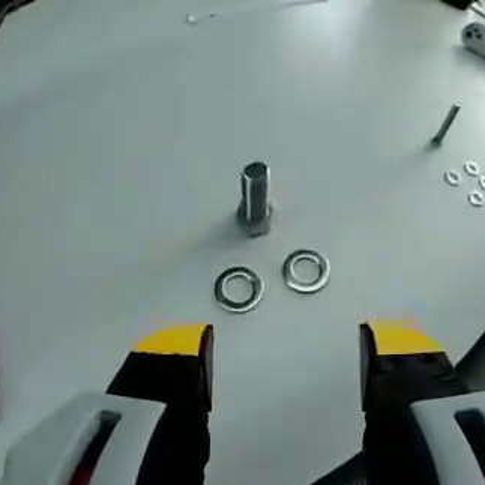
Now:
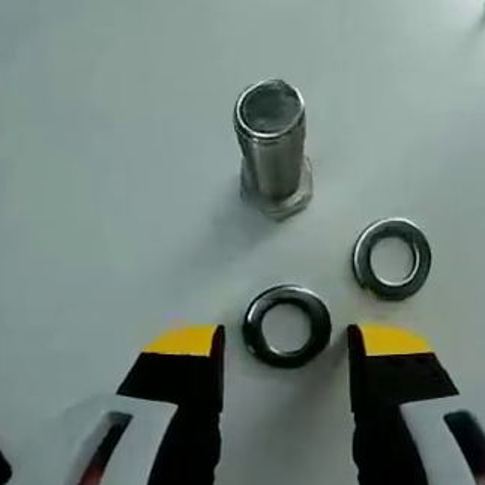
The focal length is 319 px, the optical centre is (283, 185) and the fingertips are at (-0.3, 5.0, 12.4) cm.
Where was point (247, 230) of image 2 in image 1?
[227, 239]
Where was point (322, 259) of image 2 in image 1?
[267, 263]
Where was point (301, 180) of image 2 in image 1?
[265, 216]
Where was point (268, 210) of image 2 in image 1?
[246, 228]
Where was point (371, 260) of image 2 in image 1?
[294, 270]
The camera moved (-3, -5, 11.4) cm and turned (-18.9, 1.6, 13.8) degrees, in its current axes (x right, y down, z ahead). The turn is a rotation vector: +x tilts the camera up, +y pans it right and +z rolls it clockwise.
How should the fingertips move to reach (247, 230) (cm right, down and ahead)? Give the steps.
Same point in image 1: (227, 239)
Lens distortion: small
With the camera's turn undone = (227, 239) rotated by (18.9, -1.6, -13.8) degrees = (220, 147)
Parallax in y = 147 − 230 = -83 px
Pixels from centre = 147 − 185 = -38 px
Depth = (focal length × move down − pixels from centre × move ahead) ÷ parallax = (319 × (-5) − (-38) × 11.4) ÷ (-83) = (-1595 − (-433.2)) ÷ (-83) = -1161.8 ÷ (-83) = 14.0 cm
Right of the camera = (x − centre x) × depth ÷ focal length = (247 − 283) × 14.0 ÷ 319 = -1.6 cm
Down from the camera = (y − centre y) × depth ÷ focal length = (230 − 185) × 14.0 ÷ 319 = 2.0 cm
From the fingertips = (right, down, depth) − fingertips = (-1.6, 2.0, 14.0) − (-0.3, 5.0, 12.4) = (-1.3, -3.0, 1.6) cm
Between the fingers? no
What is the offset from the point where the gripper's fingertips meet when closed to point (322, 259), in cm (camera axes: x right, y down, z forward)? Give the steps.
Same point in image 1: (267, 263)
Lens distortion: small
With the camera's turn undone = (267, 263) rotated by (18.9, -1.6, -13.8) degrees = (265, 160)
Parallax in y = 160 − 259 = -99 px
Pixels from centre = 160 − 185 = -25 px
Depth = (focal length × move down − pixels from centre × move ahead) ÷ parallax = (319 × (-5) − (-25) × 11.4) ÷ (-99) = (-1595 − (-285)) ÷ (-99) = -1310 ÷ (-99) = 13.2 cm
Right of the camera = (x − centre x) × depth ÷ focal length = (322 − 283) × 13.2 ÷ 319 = 1.6 cm
Down from the camera = (y − centre y) × depth ÷ focal length = (259 − 185) × 13.2 ÷ 319 = 3.1 cm
From the fingertips = (right, down, depth) − fingertips = (1.6, 3.1, 13.2) − (-0.3, 5.0, 12.4) = (1.9, -1.9, 0.8) cm
Between the fingers? no
